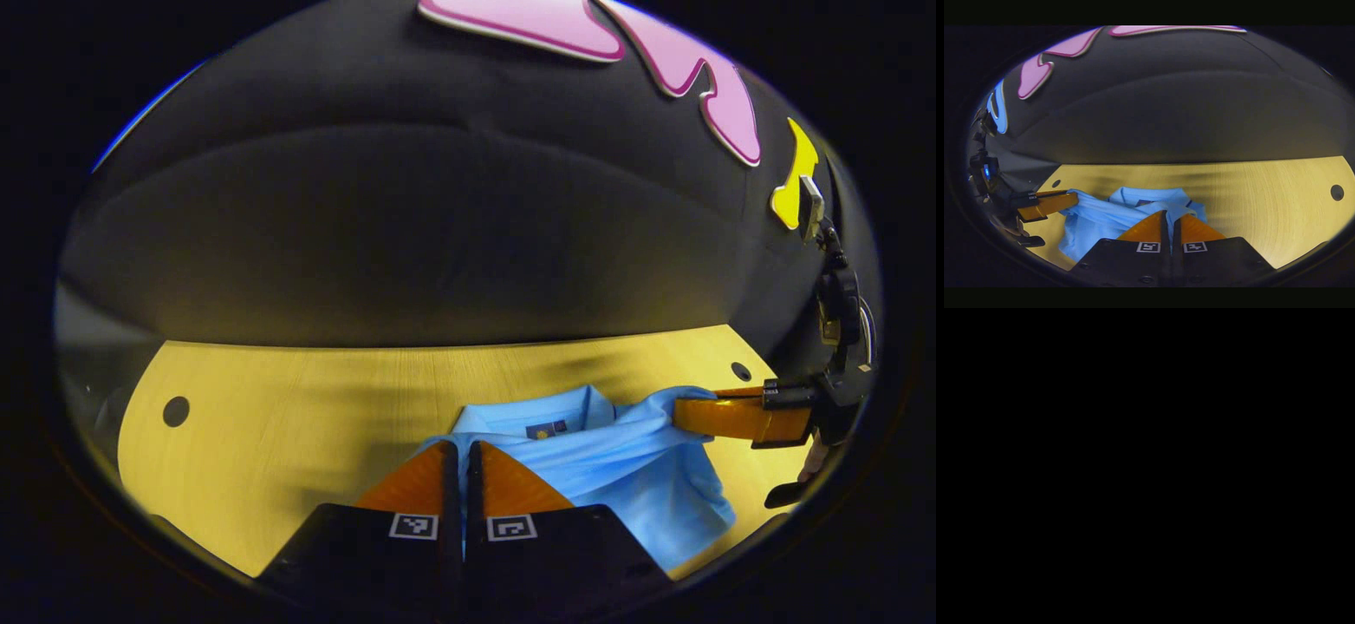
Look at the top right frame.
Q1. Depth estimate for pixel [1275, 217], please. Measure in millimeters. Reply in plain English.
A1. The picture puts pixel [1275, 217] at a depth of 133mm.

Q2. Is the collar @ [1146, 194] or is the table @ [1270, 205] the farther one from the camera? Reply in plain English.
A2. Of the collar @ [1146, 194] and the table @ [1270, 205], the one farther from the camera is the collar.

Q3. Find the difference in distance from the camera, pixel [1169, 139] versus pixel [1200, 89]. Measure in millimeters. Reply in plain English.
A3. The range offset of pixel [1169, 139] beyond pixel [1200, 89] is 95mm.

